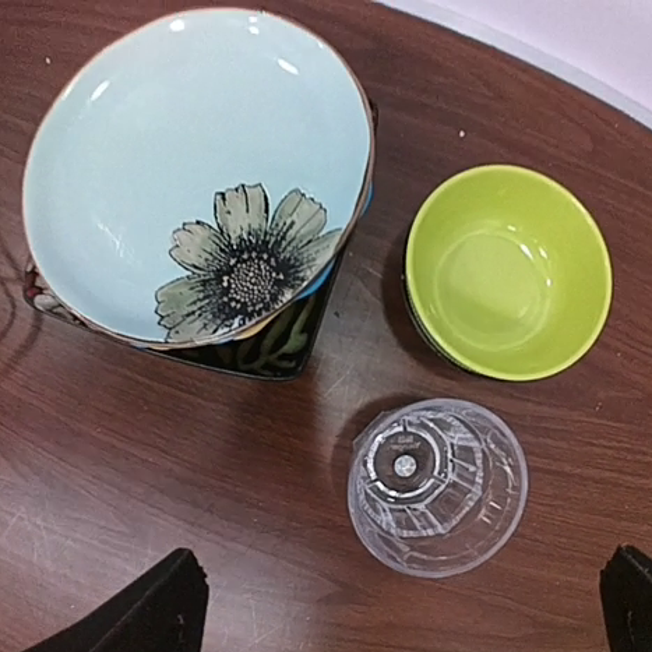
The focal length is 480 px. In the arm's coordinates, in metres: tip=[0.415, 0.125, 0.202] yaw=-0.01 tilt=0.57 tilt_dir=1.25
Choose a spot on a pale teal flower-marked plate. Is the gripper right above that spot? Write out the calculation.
Pale teal flower-marked plate: pixel (200, 166)
Where the gripper would land: (344, 463)
Offset right in the image: about -0.083 m
Offset up in the image: about 0.161 m
Image right, in the arm's axes = (cos(yaw), sin(yaw)) = (cos(-0.01), sin(-0.01)) = (1.000, -0.010)
Image up, in the arm's axes = (-sin(yaw), cos(yaw)) = (0.010, 1.000)
Move = offset right * image right + offset up * image up = -0.083 * (1.000, -0.010) + 0.161 * (0.010, 1.000) = (-0.081, 0.162) m
Goal = tip + move = (0.415, 0.125) + (-0.081, 0.162) = (0.334, 0.287) m
Distance to move = sqrt((-0.081)^2 + 0.162^2) = 0.181 m
Lined up (within 0.02 m)? 0.181 >= 0.02, so no
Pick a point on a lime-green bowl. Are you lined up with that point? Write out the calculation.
Lime-green bowl: pixel (507, 254)
Where the gripper would land: (344, 463)
Offset right in the image: about 0.095 m
Offset up in the image: about 0.122 m
Image right, in the arm's axes = (cos(yaw), sin(yaw)) = (cos(-0.01), sin(-0.01)) = (1.000, -0.010)
Image up, in the arm's axes = (-sin(yaw), cos(yaw)) = (0.010, 1.000)
Move = offset right * image right + offset up * image up = 0.095 * (1.000, -0.010) + 0.122 * (0.010, 1.000) = (0.096, 0.121) m
Goal = tip + move = (0.415, 0.125) + (0.096, 0.121) = (0.511, 0.246) m
Distance to move = sqrt(0.096^2 + 0.121^2) = 0.154 m
Lined up (within 0.02 m)? 0.154 >= 0.02, so no
